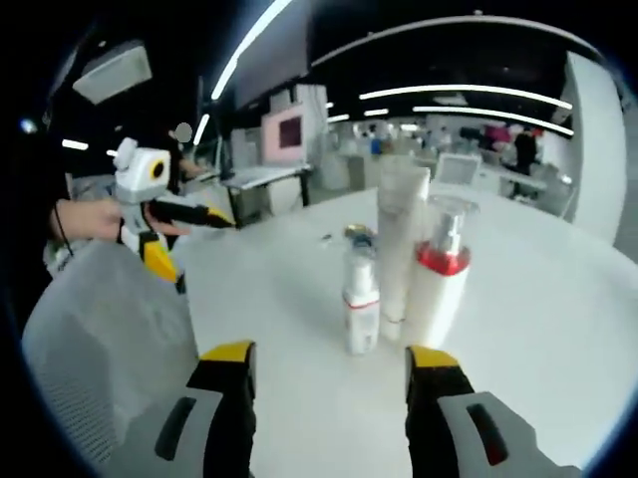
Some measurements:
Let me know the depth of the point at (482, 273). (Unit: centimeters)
Approx. 30.5 cm.
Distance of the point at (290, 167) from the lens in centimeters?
Approx. 70.0 cm.
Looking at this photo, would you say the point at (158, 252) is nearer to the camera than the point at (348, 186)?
Yep.
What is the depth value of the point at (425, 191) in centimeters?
Approx. 14.0 cm.
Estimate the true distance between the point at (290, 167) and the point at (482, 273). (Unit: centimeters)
Approx. 66.0 cm.
